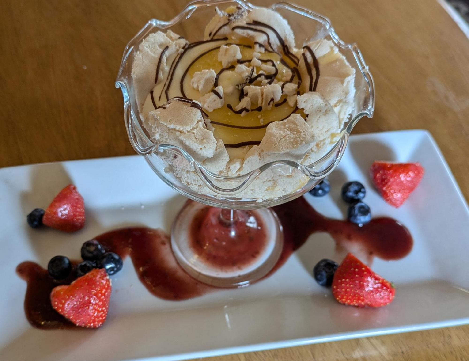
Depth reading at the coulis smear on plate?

284 mm

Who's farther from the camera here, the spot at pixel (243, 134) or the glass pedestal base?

the glass pedestal base

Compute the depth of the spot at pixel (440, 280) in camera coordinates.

287 mm

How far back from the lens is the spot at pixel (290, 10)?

292 mm

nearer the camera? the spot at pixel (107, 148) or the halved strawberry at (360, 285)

the halved strawberry at (360, 285)

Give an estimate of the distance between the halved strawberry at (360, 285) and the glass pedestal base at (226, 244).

80 mm

